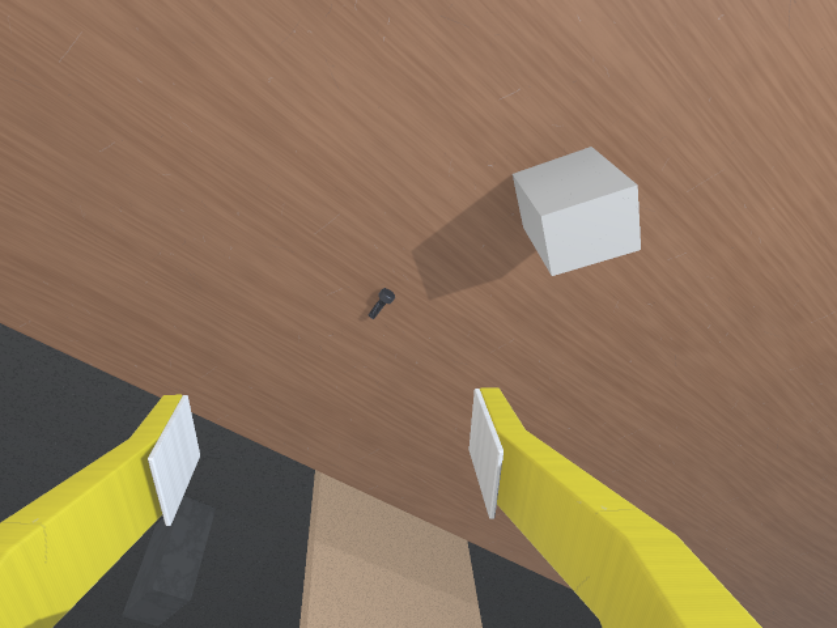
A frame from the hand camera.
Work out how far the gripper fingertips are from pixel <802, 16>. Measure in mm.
Roughly 320 millimeters
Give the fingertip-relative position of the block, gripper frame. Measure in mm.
121 millimeters to the right, 33 millimeters up, 129 millimeters forward
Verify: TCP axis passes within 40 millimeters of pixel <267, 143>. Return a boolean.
False
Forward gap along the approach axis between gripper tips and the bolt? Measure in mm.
Roughly 200 millimeters
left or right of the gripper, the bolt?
Right
